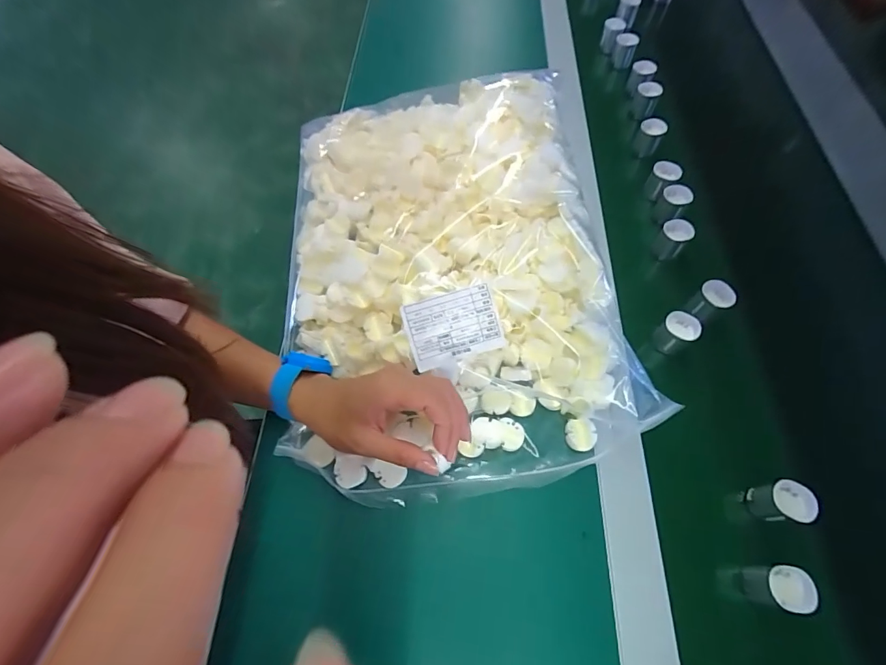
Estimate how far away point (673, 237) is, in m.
0.445
